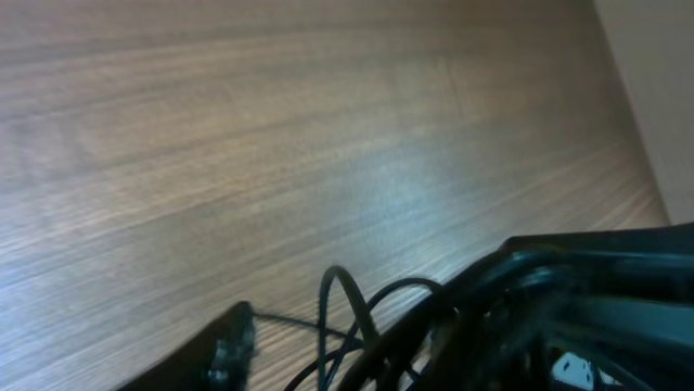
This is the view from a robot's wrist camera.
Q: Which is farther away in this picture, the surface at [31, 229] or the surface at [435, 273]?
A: the surface at [435, 273]
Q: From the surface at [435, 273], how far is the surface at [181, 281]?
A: 283 mm
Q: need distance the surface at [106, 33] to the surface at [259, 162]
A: 175 mm
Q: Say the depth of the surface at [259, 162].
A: 356 mm
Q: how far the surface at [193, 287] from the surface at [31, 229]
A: 127 mm
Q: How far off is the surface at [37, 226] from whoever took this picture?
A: 270 mm
